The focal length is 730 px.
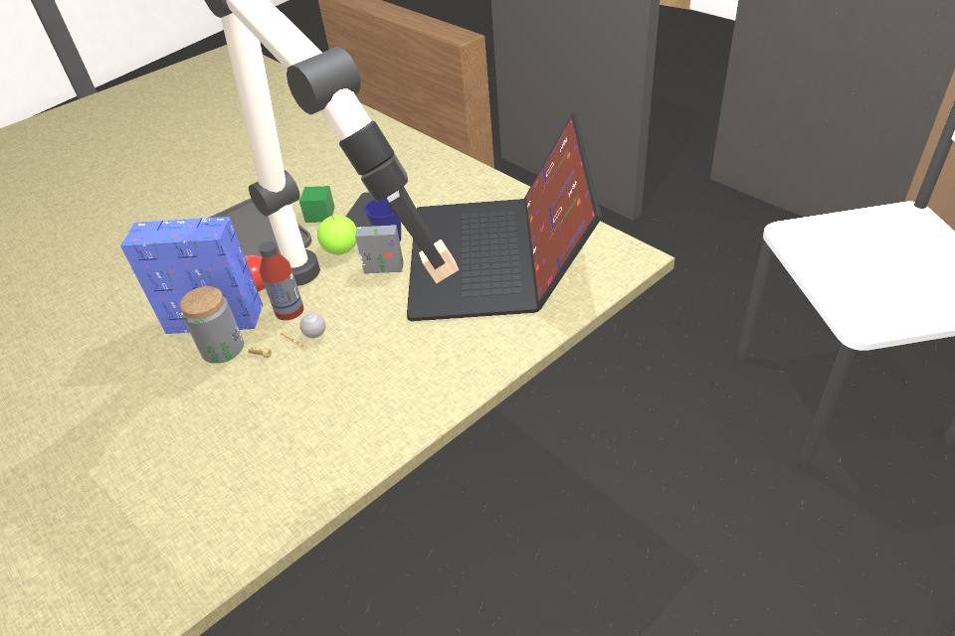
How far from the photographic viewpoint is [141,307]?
139.0cm

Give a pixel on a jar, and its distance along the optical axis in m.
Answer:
[211,324], 1.195 m

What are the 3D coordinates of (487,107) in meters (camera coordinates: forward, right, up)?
(2.388, 0.034, 0.692)

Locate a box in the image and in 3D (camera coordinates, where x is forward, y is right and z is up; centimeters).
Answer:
(379, 248), at (136.8, -18.5, 13.0)

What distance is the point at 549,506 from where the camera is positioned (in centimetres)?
178.2

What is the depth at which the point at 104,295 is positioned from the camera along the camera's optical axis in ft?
4.679

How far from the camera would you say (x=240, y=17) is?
96.5cm

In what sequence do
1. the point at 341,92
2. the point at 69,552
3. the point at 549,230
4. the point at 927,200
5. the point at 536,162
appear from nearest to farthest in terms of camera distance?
the point at 341,92
the point at 69,552
the point at 549,230
the point at 927,200
the point at 536,162

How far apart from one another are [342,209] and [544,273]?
0.530 metres

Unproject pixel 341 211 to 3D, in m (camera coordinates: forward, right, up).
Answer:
(1.579, -0.295, 0.233)

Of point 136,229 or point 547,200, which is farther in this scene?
point 547,200

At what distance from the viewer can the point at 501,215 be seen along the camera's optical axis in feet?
4.912

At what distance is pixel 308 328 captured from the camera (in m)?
1.257

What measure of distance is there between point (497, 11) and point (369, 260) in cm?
156.6

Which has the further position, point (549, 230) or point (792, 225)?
point (792, 225)

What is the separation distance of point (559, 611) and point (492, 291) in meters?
0.755

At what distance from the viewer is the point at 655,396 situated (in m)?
2.011

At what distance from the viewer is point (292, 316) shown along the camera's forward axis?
1326mm

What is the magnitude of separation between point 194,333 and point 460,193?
65.2 cm
